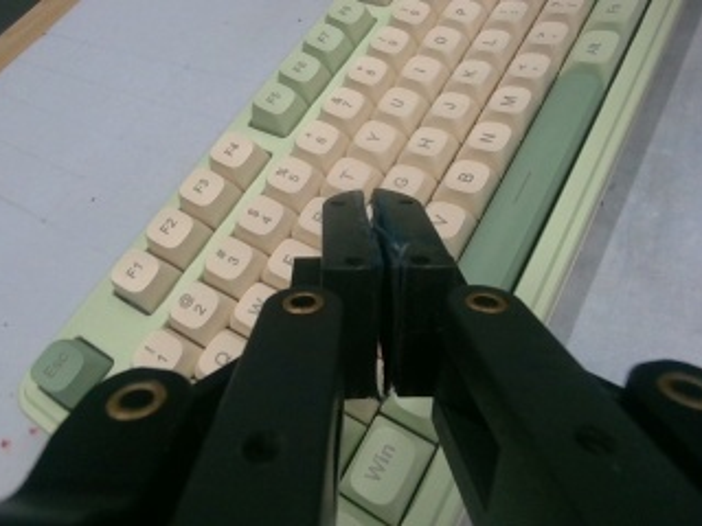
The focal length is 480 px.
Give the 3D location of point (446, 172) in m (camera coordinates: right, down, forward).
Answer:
(0.033, -0.032, 0.166)

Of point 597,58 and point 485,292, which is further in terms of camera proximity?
point 597,58

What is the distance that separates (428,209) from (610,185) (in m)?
0.08

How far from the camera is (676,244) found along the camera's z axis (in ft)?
0.54

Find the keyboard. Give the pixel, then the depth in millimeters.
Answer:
(426,121), 178 millimeters

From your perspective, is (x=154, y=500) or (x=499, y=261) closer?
(x=154, y=500)

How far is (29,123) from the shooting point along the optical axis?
289 millimetres

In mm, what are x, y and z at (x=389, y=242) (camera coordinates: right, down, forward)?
(7, -4, 92)

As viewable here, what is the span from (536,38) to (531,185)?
7.1 centimetres

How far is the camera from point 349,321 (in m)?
0.08

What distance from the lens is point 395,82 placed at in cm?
19.0

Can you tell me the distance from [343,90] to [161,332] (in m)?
0.11

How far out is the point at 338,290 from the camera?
83mm

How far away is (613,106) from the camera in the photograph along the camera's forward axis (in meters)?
0.17

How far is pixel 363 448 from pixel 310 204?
8.2 cm

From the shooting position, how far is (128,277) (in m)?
0.16

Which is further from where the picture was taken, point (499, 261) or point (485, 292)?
point (499, 261)

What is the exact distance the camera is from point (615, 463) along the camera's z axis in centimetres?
5.0
